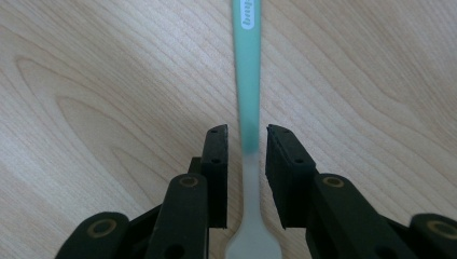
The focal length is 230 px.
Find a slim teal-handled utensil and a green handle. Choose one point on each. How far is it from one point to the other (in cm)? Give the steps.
Slim teal-handled utensil: pixel (252, 244), depth ~ 12.0 cm
Green handle: pixel (246, 94), depth ~ 12.5 cm
Gap in the image plane ~ 7.8 cm
Depth gap = 12.5 - 12.0 = 0.5 cm
Total distance = sqrt(gap in the image plane**2 + depth gap**2) = sqrt(7.8**2 + 0.5**2) = 7.8 cm
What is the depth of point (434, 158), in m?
0.14
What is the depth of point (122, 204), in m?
0.13
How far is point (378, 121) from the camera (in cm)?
13.4
